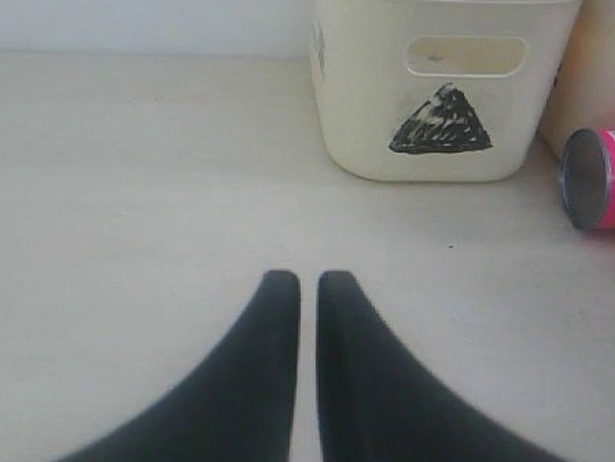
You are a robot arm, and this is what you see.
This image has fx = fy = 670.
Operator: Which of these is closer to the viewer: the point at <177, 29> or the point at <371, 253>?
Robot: point at <371, 253>
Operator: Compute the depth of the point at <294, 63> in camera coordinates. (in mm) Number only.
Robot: 664
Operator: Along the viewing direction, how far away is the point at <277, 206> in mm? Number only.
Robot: 469
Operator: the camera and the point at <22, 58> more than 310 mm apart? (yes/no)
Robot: yes
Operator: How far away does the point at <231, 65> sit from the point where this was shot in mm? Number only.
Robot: 656
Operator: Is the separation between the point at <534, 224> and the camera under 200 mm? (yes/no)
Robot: no
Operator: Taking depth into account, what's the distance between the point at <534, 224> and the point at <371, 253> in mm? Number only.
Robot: 122
